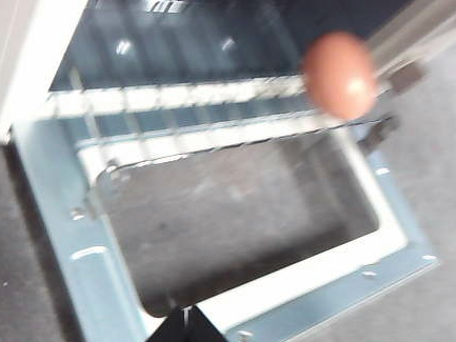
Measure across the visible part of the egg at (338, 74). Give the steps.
True size ≈ 6.3 cm
Opposite edges: (329, 32), (349, 120)
Size in pixels = sqrt((349 - 329)^2 + (120 - 32)^2) = 90 px
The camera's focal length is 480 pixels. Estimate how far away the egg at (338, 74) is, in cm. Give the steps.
Distance from the camera = focal length * true size / size in pixels = 480 * 6.3 / 90 = 33.6 cm
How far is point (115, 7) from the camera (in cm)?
35.1
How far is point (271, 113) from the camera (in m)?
0.36
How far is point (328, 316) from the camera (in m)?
0.31
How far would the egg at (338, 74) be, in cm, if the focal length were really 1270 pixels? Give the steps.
Distance from the camera = focal length * true size / size in pixels = 1270 * 6.3 / 90 = 88.9 cm
